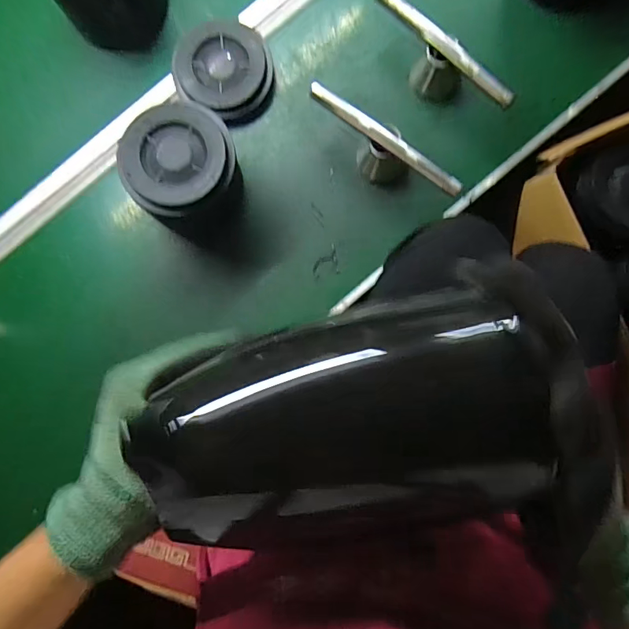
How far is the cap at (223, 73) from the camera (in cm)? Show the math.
Edges: (228, 20), (228, 125)
Real size ≈ 13.1 cm
Size in the image = 125 - 20 = 105 px
Focal length ≈ 460 px
Depth = focal length × real size / size in the image = 460 × 13.1 / 105 = 57.4 cm
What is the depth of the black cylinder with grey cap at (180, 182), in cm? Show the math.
Edges: (196, 103), (197, 245)
Real size ≈ 16.4 cm
Size in the image = √((197 - 196)² + (245 - 103)²) = 142 px
Depth = focal length × real size / size in the image = 460 × 16.4 / 142 = 53.1 cm
